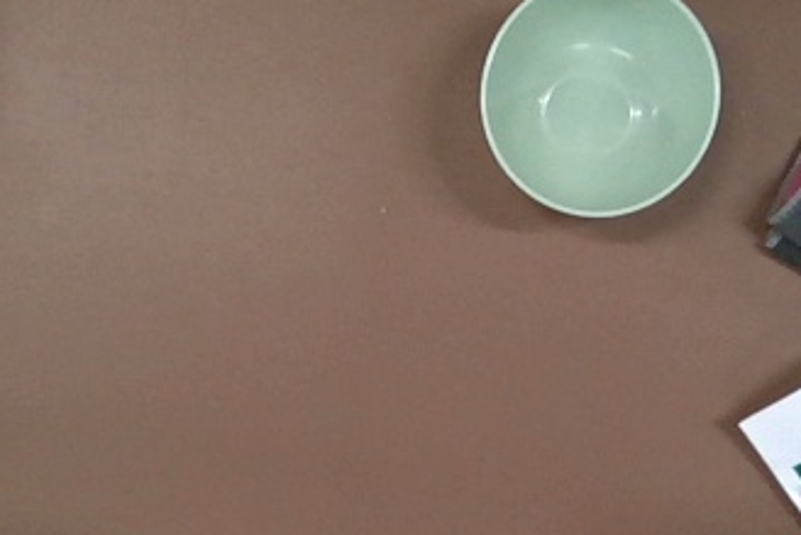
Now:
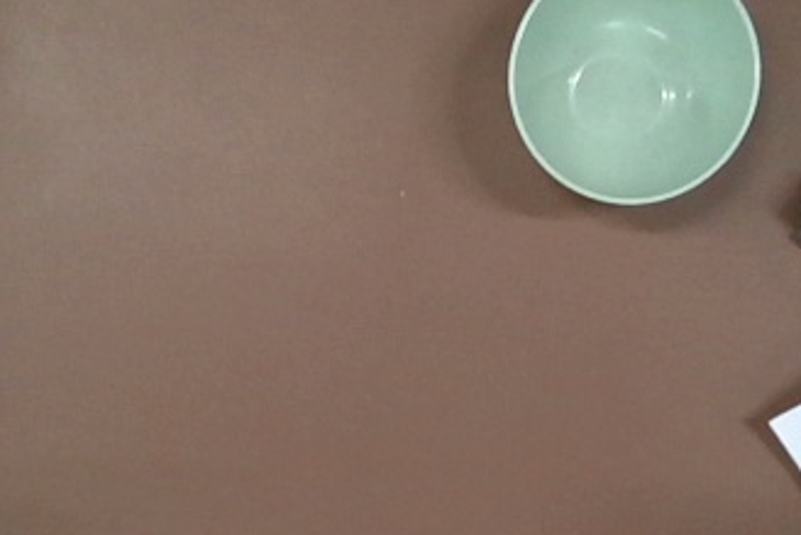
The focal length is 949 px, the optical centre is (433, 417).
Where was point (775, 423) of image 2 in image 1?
[745, 425]
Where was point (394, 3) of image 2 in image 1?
[372, 29]
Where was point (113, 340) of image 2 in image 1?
[107, 355]
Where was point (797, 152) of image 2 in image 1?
[760, 165]
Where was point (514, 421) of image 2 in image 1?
[494, 427]
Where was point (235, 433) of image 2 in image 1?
[226, 442]
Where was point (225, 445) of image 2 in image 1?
[217, 454]
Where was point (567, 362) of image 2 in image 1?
[544, 369]
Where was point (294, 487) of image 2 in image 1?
[283, 493]
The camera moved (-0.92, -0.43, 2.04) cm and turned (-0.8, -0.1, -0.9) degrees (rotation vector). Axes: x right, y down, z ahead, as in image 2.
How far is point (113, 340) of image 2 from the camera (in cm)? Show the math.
In image 1: (107, 355)
Lens distortion: small
Corrected for the turn = (107, 355) rotated by (0.8, 0.1, 0.9) degrees = (110, 337)
Shift in x = 110 - 113 = -3 px, too small to triangulate
Estimated depth ≈ 53.4 cm
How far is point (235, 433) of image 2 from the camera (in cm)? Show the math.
In image 1: (226, 442)
Lens distortion: small
Corrected for the turn = (226, 442) rotated by (0.8, 0.1, 0.9) degrees = (228, 425)
Shift in y = 425 - 433 = -8 px, too small to triangulate
Estimated depth ≈ 53.9 cm
